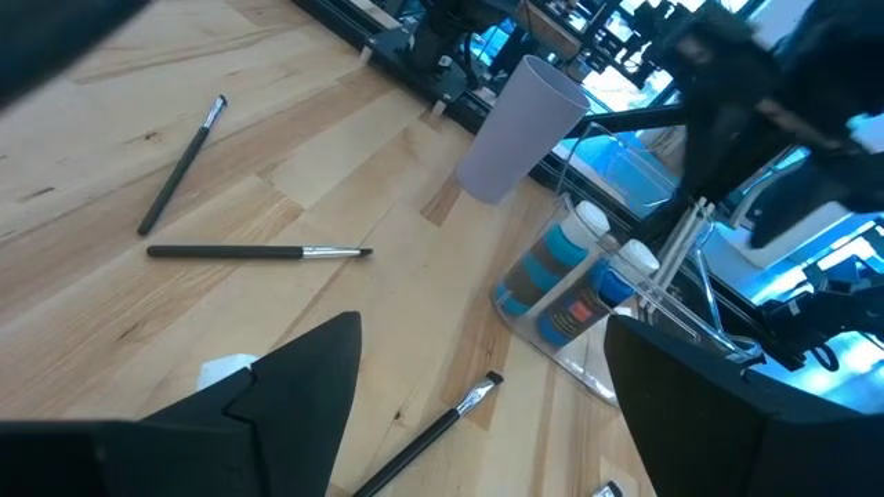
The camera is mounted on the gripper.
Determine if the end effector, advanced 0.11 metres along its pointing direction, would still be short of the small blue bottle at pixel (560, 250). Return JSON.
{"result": true}
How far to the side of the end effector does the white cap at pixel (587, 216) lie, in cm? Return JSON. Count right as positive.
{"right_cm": 8.5}
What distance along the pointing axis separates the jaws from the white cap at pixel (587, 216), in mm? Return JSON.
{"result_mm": 196}
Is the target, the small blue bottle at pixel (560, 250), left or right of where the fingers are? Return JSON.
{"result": "right"}
